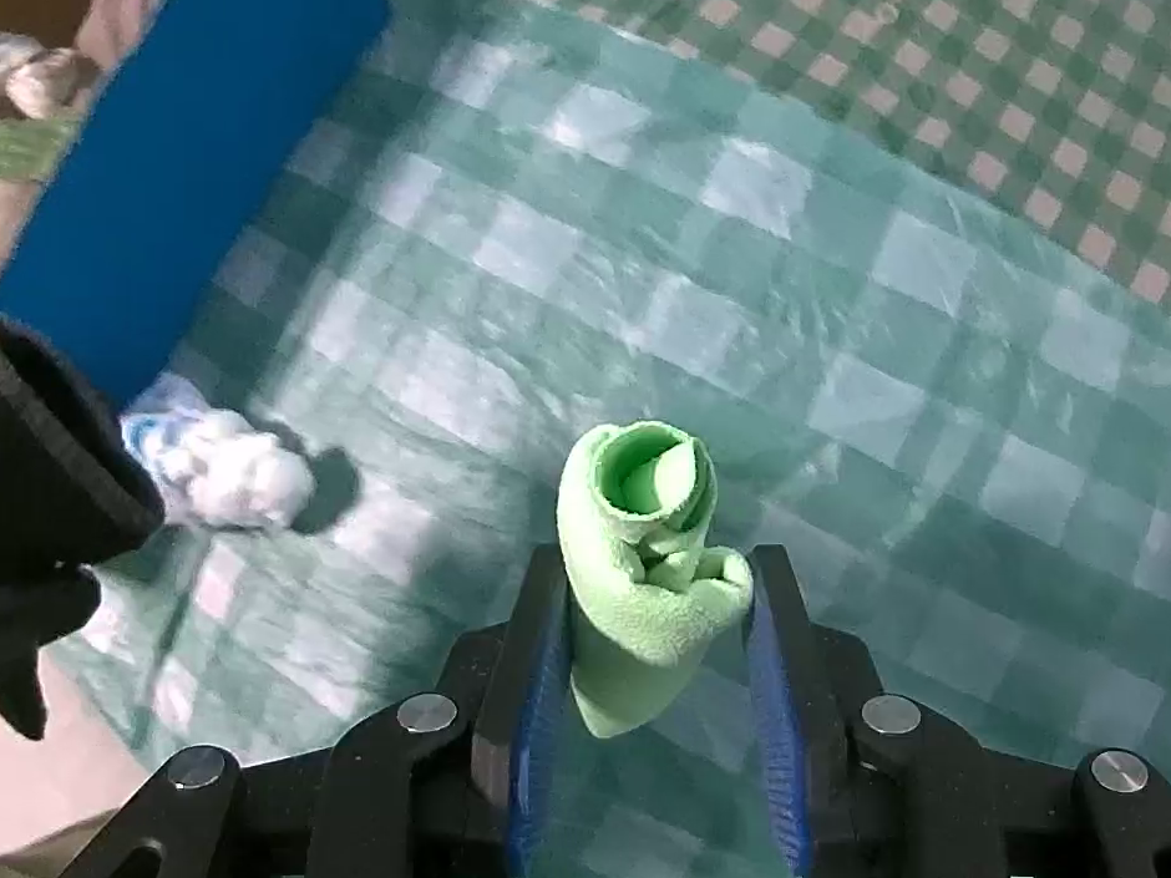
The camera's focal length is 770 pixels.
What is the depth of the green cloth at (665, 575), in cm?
10.7
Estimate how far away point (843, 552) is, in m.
0.253
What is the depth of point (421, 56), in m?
0.315
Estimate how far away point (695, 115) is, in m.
0.294
